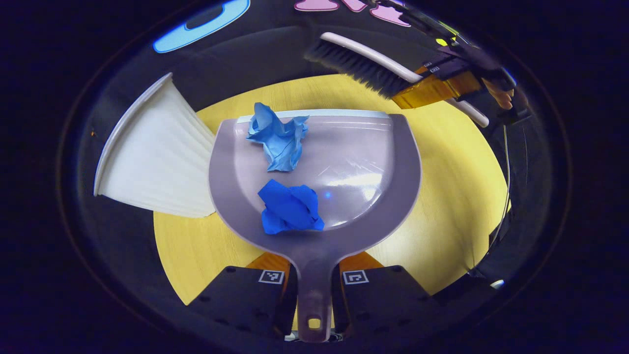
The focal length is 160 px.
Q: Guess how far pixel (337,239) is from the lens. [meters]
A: 0.120 m.
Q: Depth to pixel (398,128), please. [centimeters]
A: It's about 13.9 cm away.
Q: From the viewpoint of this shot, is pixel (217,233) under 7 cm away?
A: no
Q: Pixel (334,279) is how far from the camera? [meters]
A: 0.078 m, roughly.
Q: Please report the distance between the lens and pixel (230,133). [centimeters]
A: Around 14.5 cm.
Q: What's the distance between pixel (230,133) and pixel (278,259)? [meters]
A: Around 0.144 m.
